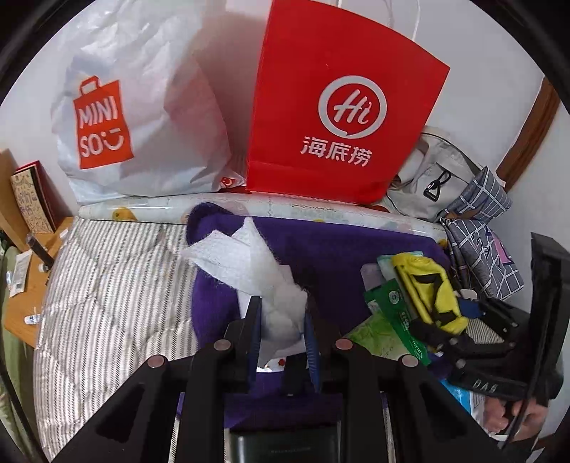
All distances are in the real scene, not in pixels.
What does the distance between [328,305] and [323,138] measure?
0.647 ft

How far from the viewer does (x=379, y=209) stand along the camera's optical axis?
355 mm

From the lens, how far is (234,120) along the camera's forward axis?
270 mm

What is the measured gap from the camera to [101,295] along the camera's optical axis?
0.183m

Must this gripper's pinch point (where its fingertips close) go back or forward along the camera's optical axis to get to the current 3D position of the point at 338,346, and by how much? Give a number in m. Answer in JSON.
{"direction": "back", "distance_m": 0.055}

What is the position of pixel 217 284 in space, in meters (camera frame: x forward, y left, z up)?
(0.193, 0.058, -0.033)

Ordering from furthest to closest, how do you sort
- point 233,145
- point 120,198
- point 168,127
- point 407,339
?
point 233,145, point 120,198, point 407,339, point 168,127

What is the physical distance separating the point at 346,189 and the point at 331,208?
0.209 ft

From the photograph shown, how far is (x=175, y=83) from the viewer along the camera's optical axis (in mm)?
135

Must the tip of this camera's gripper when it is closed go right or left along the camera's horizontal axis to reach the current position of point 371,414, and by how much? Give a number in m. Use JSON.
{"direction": "right", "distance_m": 0.025}

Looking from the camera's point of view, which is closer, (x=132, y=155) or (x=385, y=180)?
(x=132, y=155)

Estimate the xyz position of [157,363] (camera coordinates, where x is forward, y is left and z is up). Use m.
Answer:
(0.063, 0.046, -0.043)

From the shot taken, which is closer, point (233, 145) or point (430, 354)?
point (430, 354)

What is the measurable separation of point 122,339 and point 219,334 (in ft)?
0.372

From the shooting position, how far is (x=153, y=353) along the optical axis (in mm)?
169

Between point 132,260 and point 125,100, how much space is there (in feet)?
0.581

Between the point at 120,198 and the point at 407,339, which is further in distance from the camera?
the point at 120,198

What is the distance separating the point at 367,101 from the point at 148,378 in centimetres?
29.3

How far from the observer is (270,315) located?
11.3 cm

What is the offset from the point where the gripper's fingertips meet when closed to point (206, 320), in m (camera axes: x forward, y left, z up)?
(0.038, 0.062, -0.026)

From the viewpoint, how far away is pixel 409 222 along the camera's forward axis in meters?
0.296

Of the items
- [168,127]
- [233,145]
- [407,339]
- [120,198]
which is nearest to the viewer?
[168,127]

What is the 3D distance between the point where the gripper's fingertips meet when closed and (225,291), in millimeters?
81

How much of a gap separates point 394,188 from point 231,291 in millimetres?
342

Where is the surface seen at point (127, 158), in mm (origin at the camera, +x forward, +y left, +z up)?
(170, 158, 91)

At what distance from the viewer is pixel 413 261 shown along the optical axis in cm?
19.9

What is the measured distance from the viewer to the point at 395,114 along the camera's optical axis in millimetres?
207
